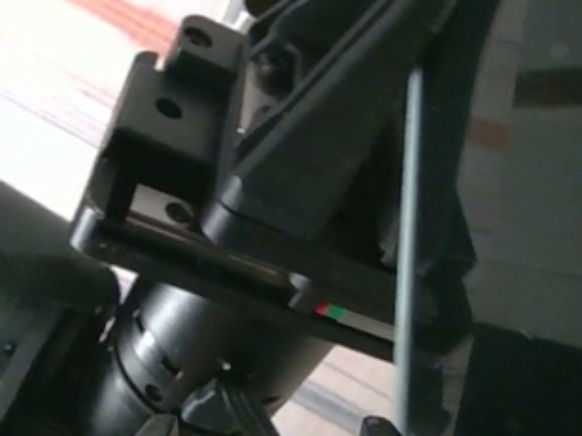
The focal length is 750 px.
What is the distance between the camera and the point at <53, 233> in mm?
It's roughly 218 millimetres from the lens.
How much farther away does the point at <119, 65> sit than the point at <441, 344> in mm?
That's about 577 millimetres.
For the log: distance between the point at <182, 251> and the point at <188, 421> in mm?
Straight line: 59 millimetres.
Which lies at the greater depth: the point at <188, 421> or the point at <182, 251>?
The point at <188, 421> is further.
Depth estimate for the point at <269, 46>, please. Measure in mm.
Close to 167 millimetres.
